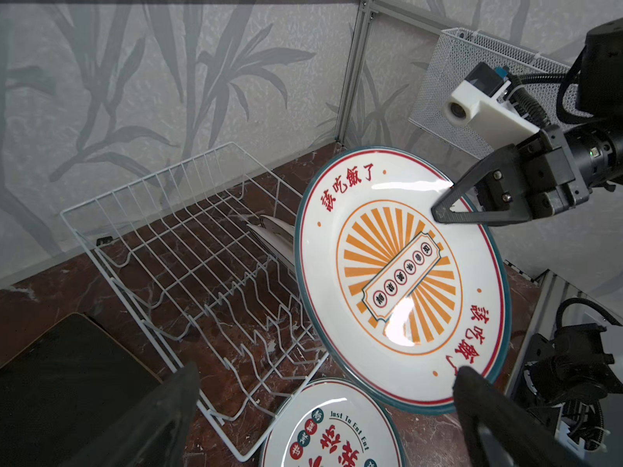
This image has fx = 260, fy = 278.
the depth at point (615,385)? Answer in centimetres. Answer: 33.7 centimetres.
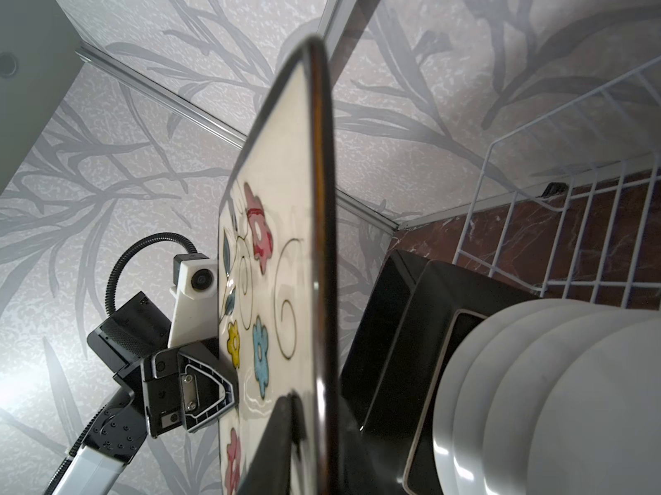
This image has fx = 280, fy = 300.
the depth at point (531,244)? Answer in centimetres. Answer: 43.2 centimetres.
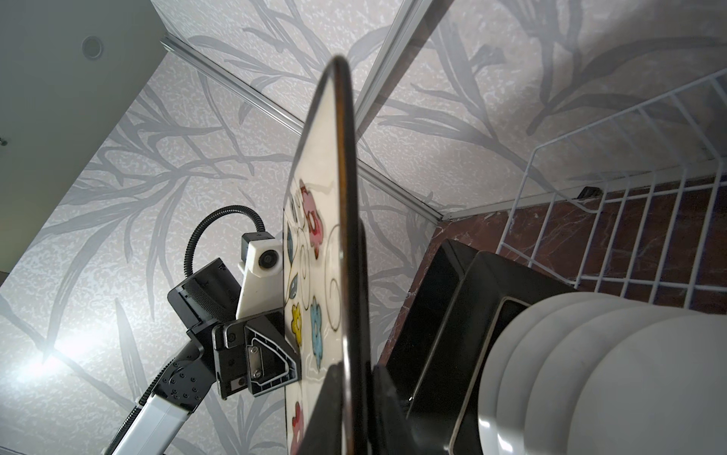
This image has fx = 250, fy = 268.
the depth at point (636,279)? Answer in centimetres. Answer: 31.1 centimetres.
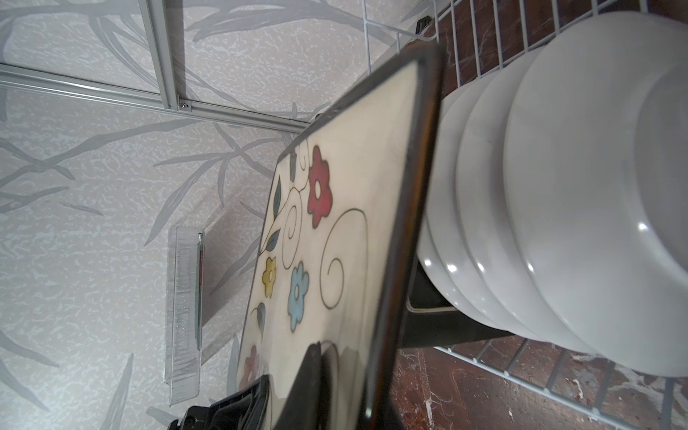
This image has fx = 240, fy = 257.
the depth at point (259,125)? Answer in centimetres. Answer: 74.1 centimetres.
